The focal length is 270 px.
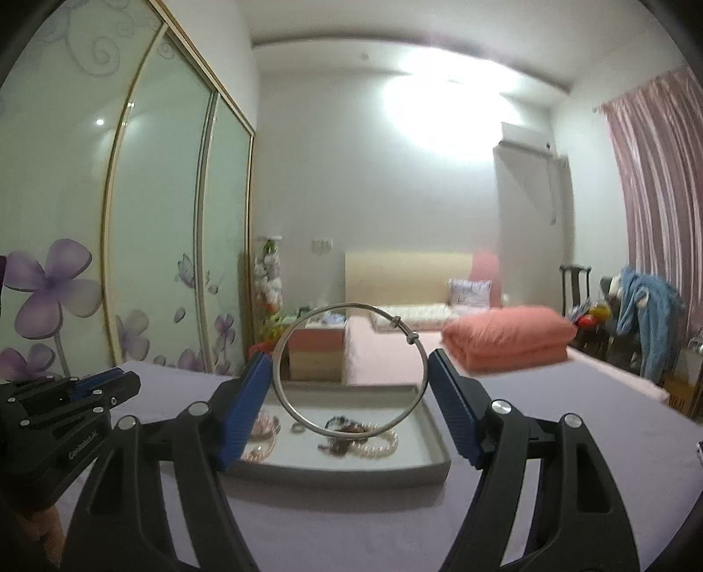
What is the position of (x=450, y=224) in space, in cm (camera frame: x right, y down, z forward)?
(91.5, -57.9, 232.0)

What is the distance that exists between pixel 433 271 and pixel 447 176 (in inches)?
36.48

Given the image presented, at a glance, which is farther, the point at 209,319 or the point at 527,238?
the point at 527,238

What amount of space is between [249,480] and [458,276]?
233.8 cm

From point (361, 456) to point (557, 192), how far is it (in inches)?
132.66

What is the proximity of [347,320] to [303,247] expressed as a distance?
741 millimetres

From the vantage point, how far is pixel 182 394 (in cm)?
40.4

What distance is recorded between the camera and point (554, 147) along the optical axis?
88.54 inches

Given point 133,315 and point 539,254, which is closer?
point 133,315

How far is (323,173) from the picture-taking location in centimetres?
227.7

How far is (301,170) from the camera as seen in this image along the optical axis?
2270 mm

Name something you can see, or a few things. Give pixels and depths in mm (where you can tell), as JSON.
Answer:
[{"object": "tray", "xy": [434, 440], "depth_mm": 283}, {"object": "thin silver bangle", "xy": [396, 324]}]

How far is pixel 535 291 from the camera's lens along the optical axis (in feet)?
7.772

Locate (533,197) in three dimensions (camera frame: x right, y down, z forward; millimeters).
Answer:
(1964, -961, 2305)

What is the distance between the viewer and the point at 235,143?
6.020 feet

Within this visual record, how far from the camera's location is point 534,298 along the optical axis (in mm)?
2374

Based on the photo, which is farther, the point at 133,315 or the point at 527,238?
the point at 527,238

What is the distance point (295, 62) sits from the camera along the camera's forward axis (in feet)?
6.536
